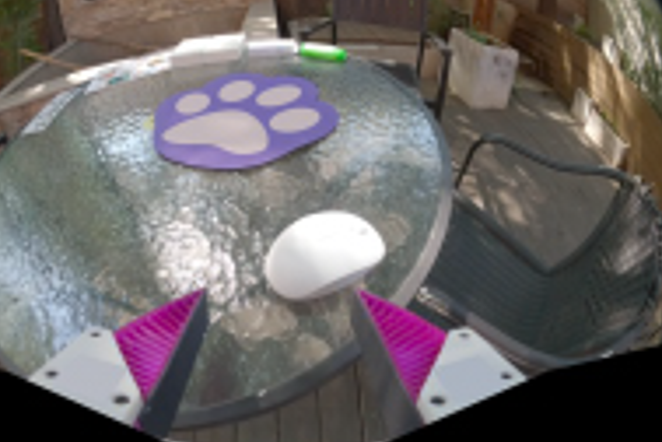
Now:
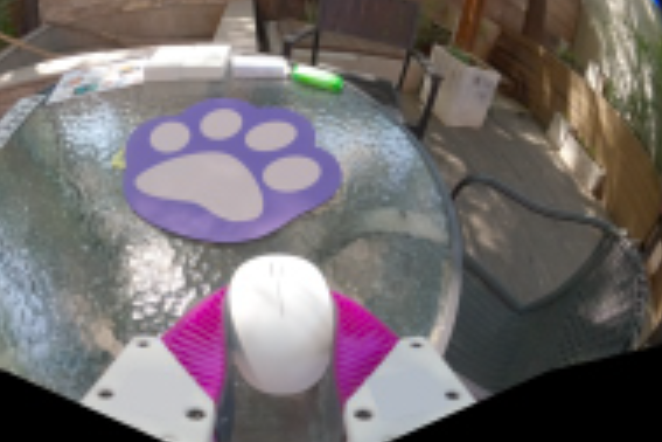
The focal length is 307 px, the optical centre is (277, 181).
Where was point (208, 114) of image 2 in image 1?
[225, 85]
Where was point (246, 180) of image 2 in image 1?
[255, 127]
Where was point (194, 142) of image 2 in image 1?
[213, 104]
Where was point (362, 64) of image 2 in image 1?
[384, 53]
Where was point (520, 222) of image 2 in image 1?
[548, 197]
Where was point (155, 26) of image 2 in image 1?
[181, 33]
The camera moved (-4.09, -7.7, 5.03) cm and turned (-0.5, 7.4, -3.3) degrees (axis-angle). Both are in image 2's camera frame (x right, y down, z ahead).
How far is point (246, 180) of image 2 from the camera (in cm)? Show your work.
In image 1: (255, 127)
Lens distortion: small
Without the rotation = (255, 127) rotated by (0.5, -7.4, 3.3) degrees = (218, 121)
Parallax in y = 121 - 180 = -59 px
Pixels from centre = 121 - 181 = -60 px
Depth = (focal length × move down - pixels from centre × move ahead) / parallax = (307 × (-7.7) - (-60) × 5.03) / (-59) = (-2363.9 - (-301.8)) / (-59) = -2062.1 / (-59) = 35.0 cm
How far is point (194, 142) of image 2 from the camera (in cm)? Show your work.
In image 1: (213, 104)
Lens distortion: small
Without the rotation = (213, 104) rotated by (0.5, -7.4, 3.3) degrees = (175, 93)
Parallax in y = 93 - 142 = -49 px
Pixels from centre = 93 - 181 = -88 px
Depth = (focal length × move down - pixels from centre × move ahead) / parallax = (307 × (-7.7) - (-88) × 5.03) / (-49) = (-2363.9 - (-442.64)) / (-49) = -1921.26 / (-49) = 39.2 cm
